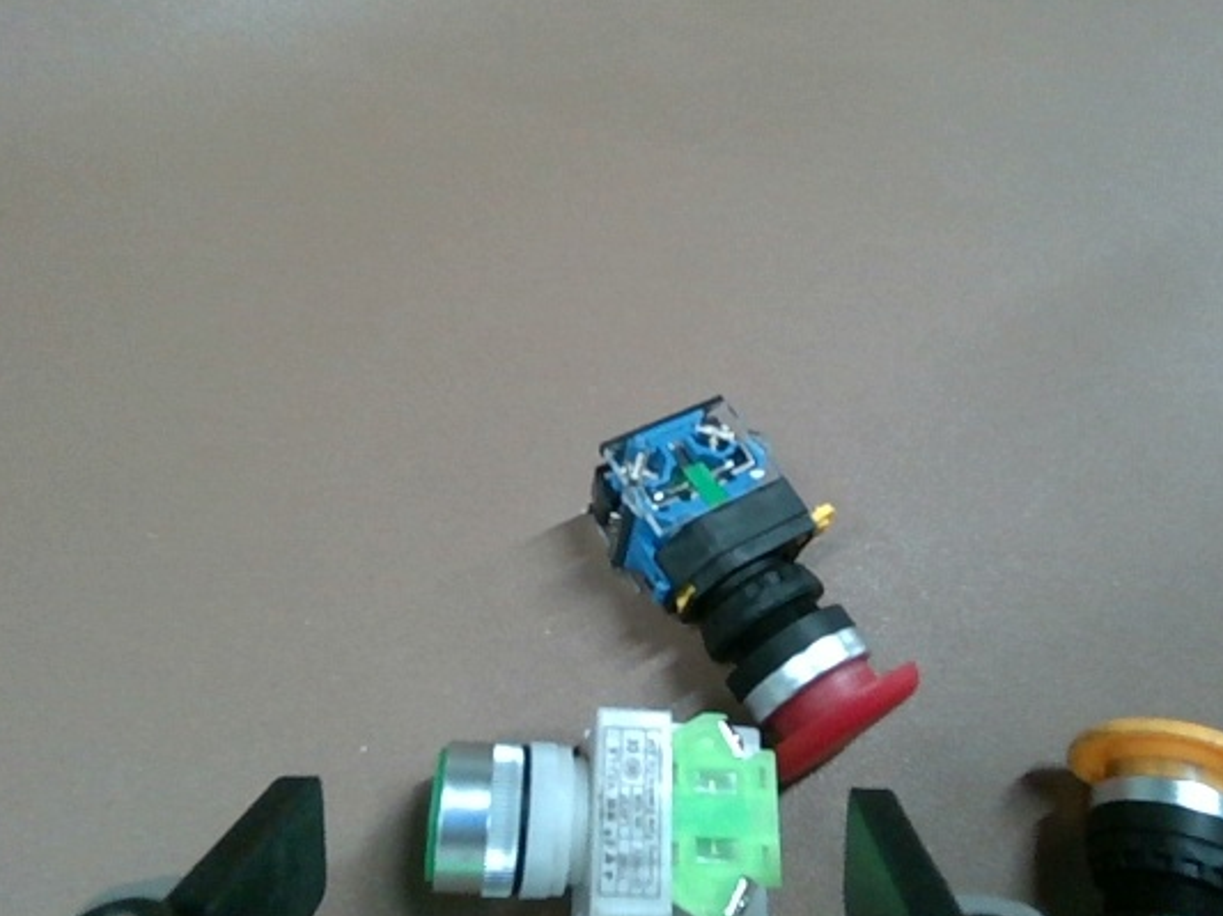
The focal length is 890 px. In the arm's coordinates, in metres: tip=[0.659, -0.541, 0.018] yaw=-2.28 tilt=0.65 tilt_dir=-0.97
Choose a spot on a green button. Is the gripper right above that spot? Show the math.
Green button: pixel (643, 816)
Spot straight below the gripper: (587, 842)
Gap right in the image ≈ 0.008 m
Gap up in the image ≈ 0.002 m
Image right, in the arm's axes = (cos(yaw), sin(yaw)) = (cos(-2.28), sin(-2.28)) = (-0.651, -0.759)
Image up, in the arm's axes = (-sin(yaw), cos(yaw)) = (0.759, -0.651)
Move = gap right × image right + gap up × image up = 0.008 × (-0.651, -0.759) + 0.002 × (0.759, -0.651) = (-0.004, -0.007) m
New position = tip + move = (0.659, -0.541) + (-0.004, -0.007) = (0.655, -0.548) m
Length of the move = √((-0.004)² + (-0.007)²) = 0.008 m
Lined up (within 0.02 m)? 0.008 < 0.02, so yes
